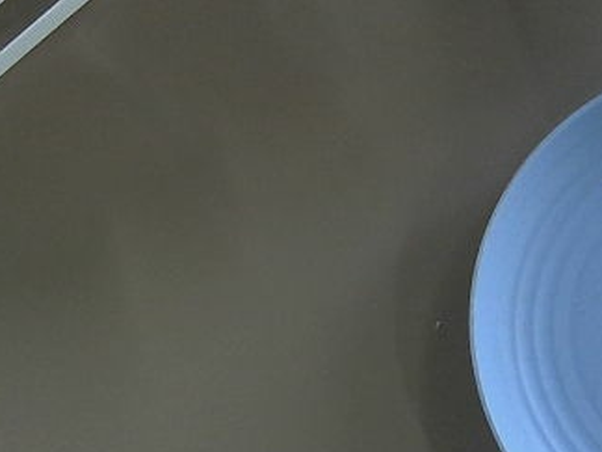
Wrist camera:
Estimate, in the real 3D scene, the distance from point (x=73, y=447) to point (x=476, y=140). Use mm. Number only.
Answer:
230
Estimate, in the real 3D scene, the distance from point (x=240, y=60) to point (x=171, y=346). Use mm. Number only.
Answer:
138
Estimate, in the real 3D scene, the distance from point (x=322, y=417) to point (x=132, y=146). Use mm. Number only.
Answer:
155
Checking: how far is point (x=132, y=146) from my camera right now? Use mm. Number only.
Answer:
409
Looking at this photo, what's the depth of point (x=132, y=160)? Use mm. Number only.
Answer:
408
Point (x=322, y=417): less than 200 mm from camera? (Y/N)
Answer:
N.
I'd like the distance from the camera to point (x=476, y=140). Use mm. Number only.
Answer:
398
